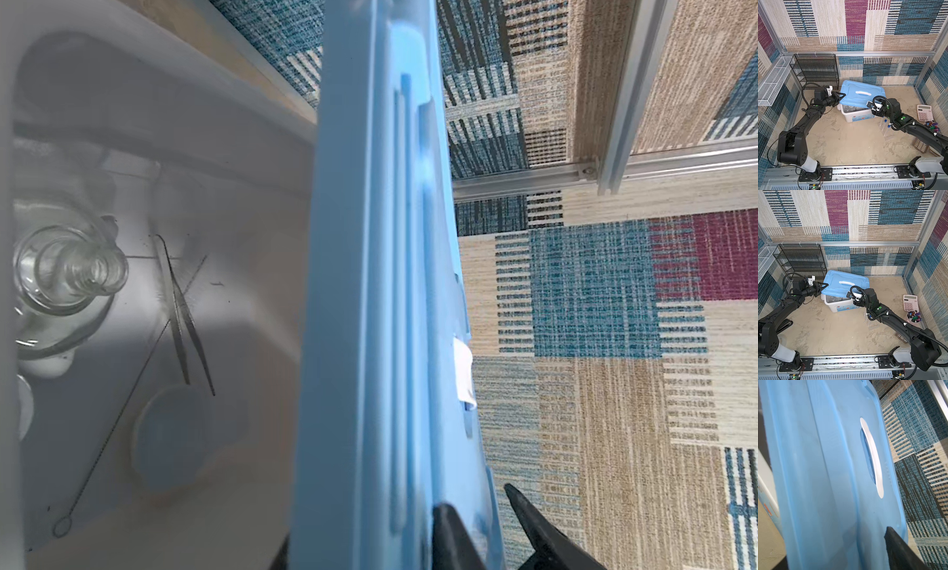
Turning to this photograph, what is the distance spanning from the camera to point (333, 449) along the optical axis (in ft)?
0.217

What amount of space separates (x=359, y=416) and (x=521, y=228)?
2.640 ft

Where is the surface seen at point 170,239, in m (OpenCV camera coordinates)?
(-0.161, -0.033, 0.341)

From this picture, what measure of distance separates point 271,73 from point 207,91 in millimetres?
389

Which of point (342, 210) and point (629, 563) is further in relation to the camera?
point (629, 563)

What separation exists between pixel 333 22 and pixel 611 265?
2.559 ft

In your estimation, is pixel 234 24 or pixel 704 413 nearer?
pixel 234 24

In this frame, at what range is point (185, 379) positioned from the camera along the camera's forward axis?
348 mm

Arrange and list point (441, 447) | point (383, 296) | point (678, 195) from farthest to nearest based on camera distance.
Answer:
point (678, 195) > point (441, 447) > point (383, 296)

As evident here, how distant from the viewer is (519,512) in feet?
0.902

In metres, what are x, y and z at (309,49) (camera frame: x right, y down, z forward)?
(-0.080, -0.253, 0.501)

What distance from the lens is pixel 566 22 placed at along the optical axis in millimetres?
461

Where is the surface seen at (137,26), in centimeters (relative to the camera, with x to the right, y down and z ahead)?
(-7.0, -7.0, 12.6)

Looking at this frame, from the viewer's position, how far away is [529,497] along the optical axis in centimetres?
74.7

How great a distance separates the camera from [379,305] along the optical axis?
2.80 inches

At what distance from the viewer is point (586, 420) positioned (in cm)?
73.1

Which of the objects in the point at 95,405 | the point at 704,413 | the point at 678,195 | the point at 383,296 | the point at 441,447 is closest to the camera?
the point at 383,296

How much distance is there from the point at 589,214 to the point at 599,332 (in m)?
0.194

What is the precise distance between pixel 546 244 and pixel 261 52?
556mm

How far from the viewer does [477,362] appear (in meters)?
0.813

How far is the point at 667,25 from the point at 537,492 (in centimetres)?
64.9

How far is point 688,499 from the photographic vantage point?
66.4 centimetres

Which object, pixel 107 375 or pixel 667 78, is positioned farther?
pixel 667 78
